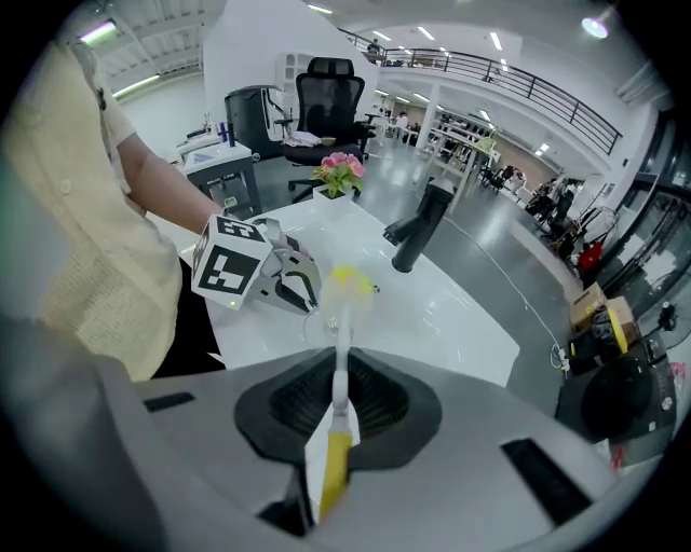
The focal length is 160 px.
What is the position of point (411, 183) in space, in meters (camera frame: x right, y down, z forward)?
(0.924, -1.197, 2.015)

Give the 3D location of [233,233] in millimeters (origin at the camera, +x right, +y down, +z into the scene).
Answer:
(-108, -35, 138)

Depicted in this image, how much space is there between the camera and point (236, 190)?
112.1cm

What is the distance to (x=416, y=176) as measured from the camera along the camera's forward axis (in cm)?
222.9

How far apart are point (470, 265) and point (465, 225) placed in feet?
2.097

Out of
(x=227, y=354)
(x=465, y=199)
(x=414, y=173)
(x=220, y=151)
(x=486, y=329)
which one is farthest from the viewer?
(x=414, y=173)

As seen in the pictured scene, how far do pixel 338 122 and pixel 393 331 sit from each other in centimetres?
148.9

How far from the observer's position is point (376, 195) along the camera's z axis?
1.683 meters

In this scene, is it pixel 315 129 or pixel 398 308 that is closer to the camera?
pixel 398 308

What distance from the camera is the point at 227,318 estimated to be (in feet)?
0.699

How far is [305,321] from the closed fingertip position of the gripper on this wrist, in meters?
0.158

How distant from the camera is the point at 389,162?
98.56 inches

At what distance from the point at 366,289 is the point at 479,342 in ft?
0.831

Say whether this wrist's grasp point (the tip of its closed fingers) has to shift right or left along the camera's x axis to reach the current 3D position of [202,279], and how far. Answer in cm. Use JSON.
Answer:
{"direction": "left", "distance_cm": 13.3}

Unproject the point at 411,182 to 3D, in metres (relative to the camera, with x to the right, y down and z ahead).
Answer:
(0.937, -1.229, 2.039)

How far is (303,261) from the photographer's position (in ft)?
0.733

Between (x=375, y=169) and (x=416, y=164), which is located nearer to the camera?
(x=375, y=169)

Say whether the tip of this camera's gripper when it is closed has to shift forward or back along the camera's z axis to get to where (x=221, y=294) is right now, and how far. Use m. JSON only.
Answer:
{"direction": "forward", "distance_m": 0.045}

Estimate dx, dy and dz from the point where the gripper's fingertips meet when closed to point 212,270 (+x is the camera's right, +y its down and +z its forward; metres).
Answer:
(-0.121, -0.053, 0.025)

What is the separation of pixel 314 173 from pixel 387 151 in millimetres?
3671

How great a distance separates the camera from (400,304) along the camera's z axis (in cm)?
28.9

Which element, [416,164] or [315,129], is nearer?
[315,129]

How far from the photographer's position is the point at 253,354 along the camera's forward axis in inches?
7.64

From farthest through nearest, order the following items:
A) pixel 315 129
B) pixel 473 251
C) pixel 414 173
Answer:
pixel 414 173 → pixel 473 251 → pixel 315 129

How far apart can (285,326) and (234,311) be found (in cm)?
8.5

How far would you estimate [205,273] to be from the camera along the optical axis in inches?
5.07

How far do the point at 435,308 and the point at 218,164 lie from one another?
1.191 meters
